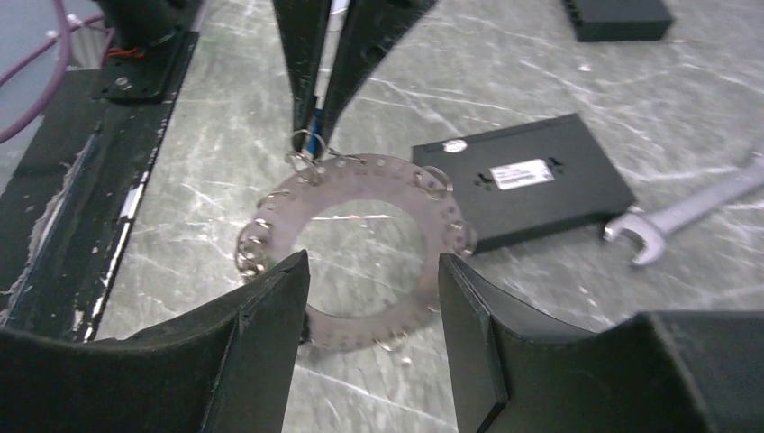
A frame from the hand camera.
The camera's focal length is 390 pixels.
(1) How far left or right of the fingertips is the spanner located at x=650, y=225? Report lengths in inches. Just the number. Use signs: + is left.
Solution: -8.6
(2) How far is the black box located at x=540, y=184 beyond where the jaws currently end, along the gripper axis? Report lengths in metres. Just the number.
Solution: 0.141
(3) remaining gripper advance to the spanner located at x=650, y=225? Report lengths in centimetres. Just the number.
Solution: 11.5
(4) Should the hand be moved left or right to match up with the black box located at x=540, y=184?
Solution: right
